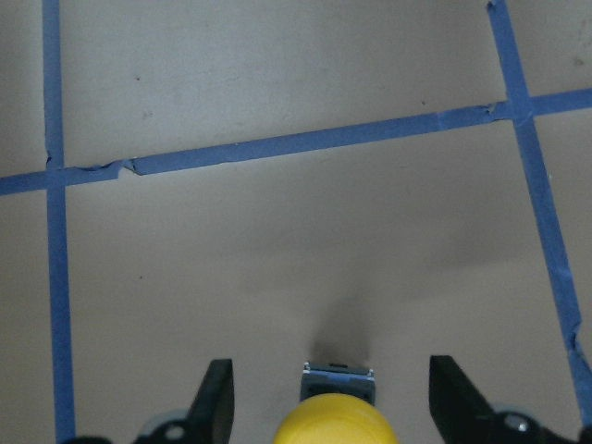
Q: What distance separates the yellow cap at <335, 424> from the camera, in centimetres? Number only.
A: 13.0
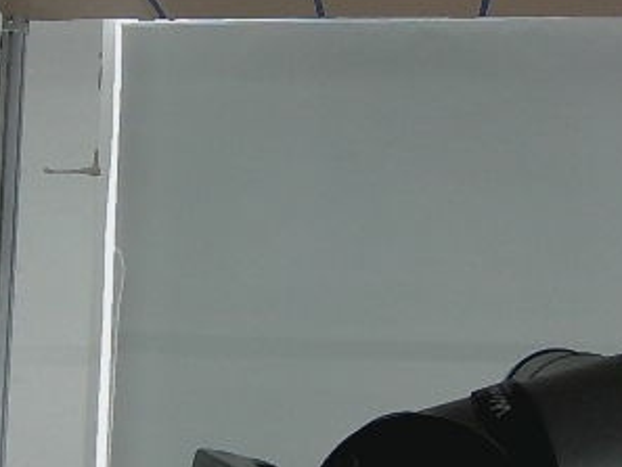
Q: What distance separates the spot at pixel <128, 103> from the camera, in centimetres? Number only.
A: 253.7
